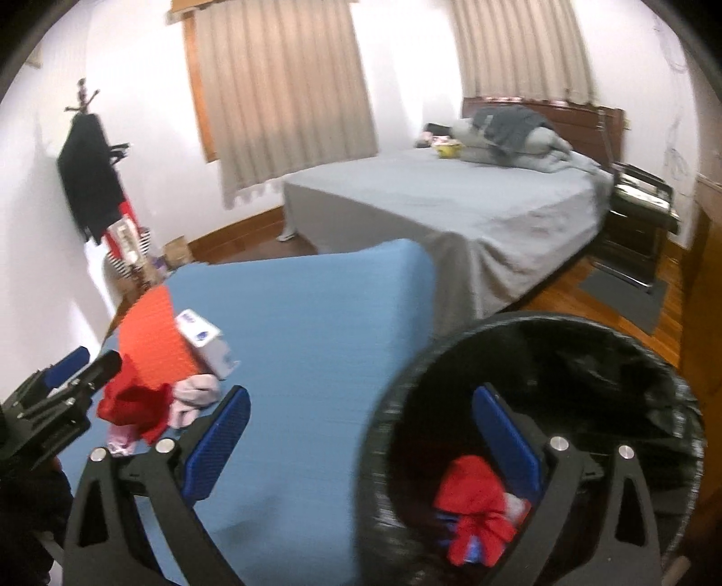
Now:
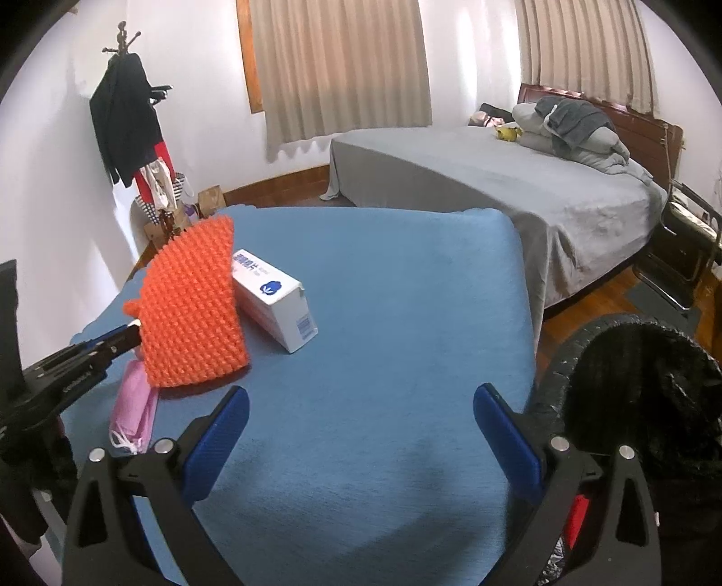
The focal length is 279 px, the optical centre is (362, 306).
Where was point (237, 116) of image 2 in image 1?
[194, 167]
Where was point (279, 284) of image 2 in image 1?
[206, 333]
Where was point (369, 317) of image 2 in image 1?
[276, 349]
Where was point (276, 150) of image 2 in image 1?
[233, 196]
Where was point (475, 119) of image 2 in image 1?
[421, 140]
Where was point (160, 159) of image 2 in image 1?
[126, 216]
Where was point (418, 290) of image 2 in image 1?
[314, 324]
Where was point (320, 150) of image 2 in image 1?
[274, 192]
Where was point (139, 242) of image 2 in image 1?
[114, 297]
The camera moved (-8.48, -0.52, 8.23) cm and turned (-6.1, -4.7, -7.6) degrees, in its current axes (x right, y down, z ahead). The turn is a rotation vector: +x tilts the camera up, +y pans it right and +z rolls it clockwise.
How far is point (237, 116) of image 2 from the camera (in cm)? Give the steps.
In image 1: (194, 167)
Lens distortion: too large to triangulate
Depth ≈ 172.3 cm
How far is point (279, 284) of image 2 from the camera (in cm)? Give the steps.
In image 1: (206, 333)
Lens distortion: too large to triangulate
Depth ≈ 19.7 cm
